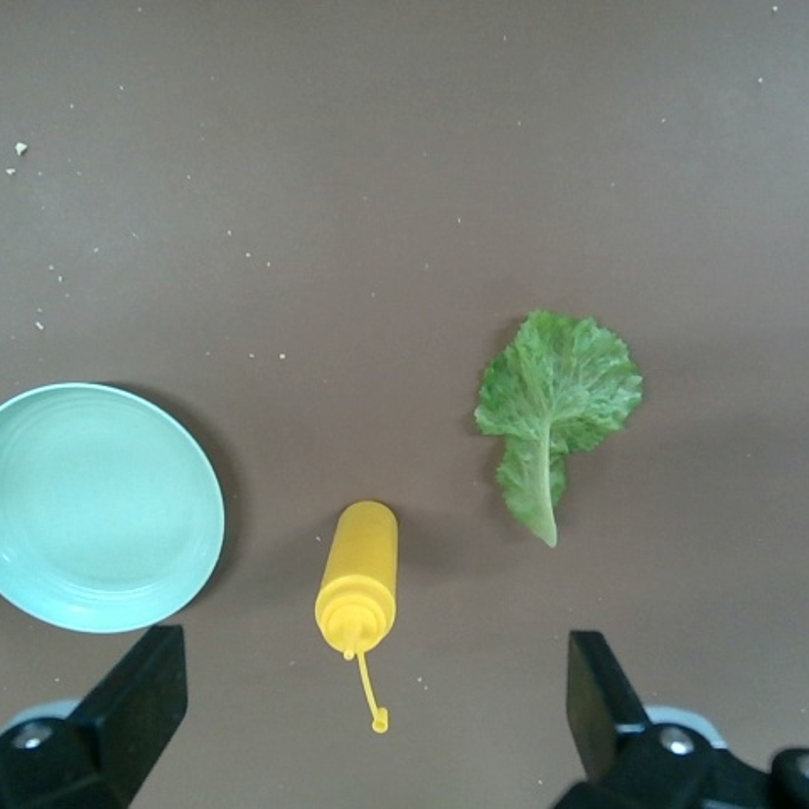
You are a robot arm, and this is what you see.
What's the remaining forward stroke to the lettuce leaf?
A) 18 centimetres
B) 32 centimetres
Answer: B
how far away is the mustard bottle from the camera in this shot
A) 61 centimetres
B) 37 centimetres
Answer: B
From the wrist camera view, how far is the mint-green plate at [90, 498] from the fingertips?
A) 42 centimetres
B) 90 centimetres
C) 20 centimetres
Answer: A
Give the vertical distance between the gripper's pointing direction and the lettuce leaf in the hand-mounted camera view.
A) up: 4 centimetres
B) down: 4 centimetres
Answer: A
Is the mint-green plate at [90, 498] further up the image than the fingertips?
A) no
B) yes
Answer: B
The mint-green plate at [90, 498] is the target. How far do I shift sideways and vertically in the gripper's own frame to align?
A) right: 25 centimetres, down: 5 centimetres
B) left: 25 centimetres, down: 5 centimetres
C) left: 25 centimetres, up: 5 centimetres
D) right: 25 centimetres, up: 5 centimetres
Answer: B
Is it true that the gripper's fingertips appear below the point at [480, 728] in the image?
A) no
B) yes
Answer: A
